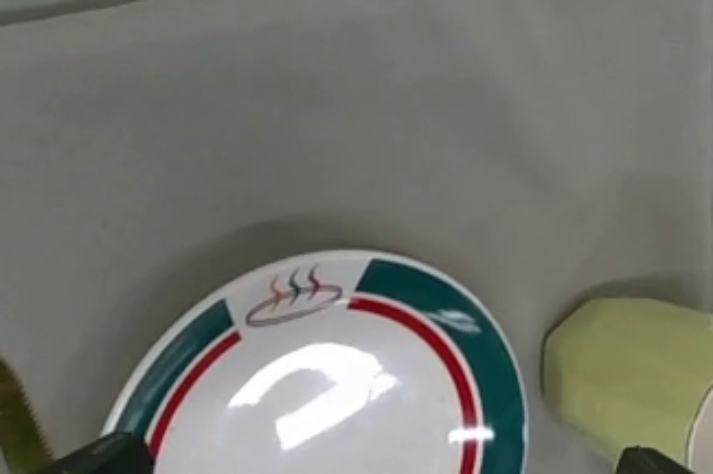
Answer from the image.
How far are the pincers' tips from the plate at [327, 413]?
226mm
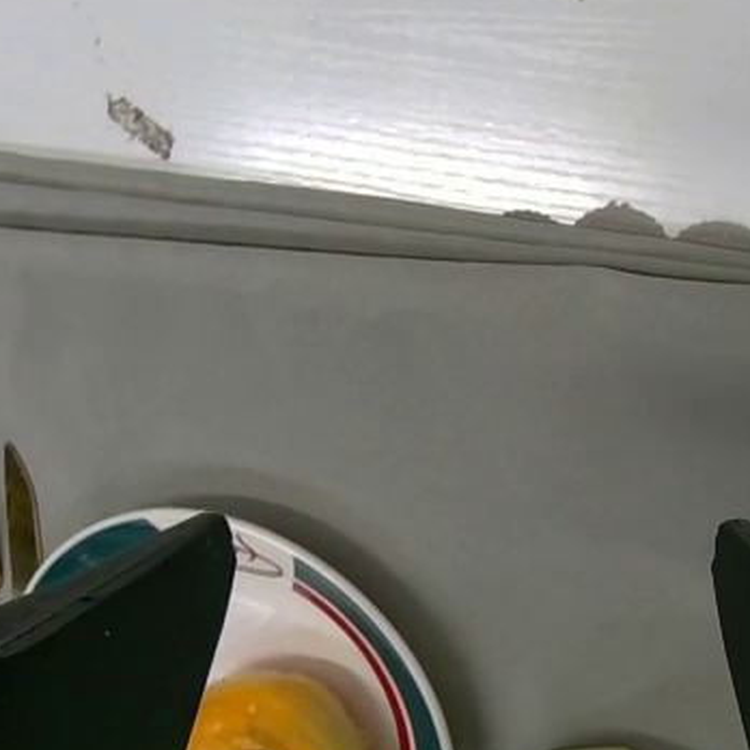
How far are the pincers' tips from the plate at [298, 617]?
202mm
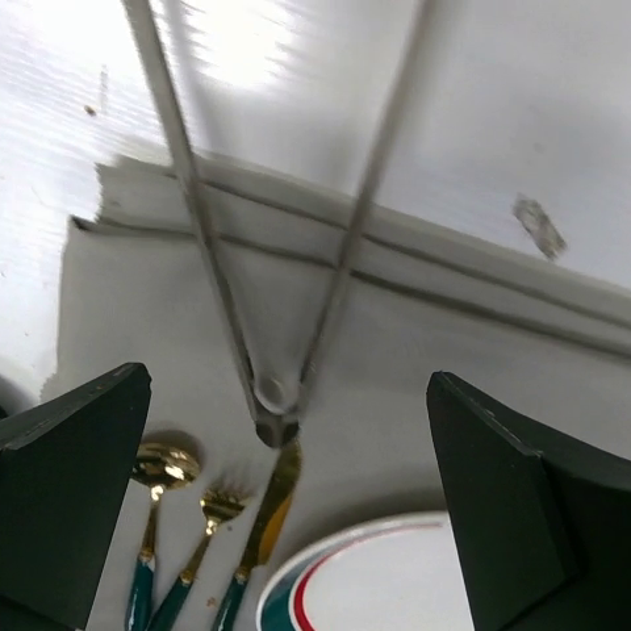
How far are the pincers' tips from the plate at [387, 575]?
213mm
